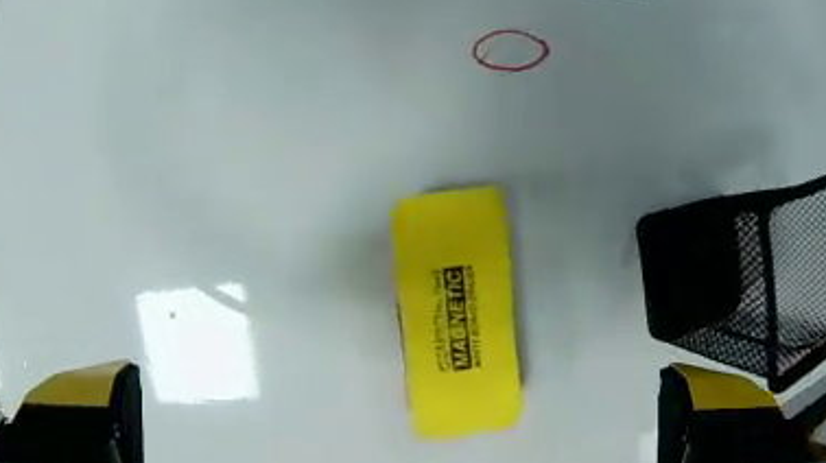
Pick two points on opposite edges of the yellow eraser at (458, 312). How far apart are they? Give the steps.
Physical size ≈ 4.8 cm
Edge pixels: (401, 317), (512, 308)
Apparent size = √((512 - 401)² + (317 - 308)²) = 111 px
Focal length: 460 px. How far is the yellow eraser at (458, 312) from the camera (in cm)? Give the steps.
Distance from the camera = focal length · physical size / apparent size = 460 · 4.8 / 111 = 19.9 cm
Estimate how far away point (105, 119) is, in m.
0.21
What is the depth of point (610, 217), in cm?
22.3
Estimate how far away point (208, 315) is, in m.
0.20
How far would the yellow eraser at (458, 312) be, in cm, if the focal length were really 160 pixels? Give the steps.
Distance from the camera = focal length · physical size / apparent size = 160 · 4.8 / 111 = 6.9 cm
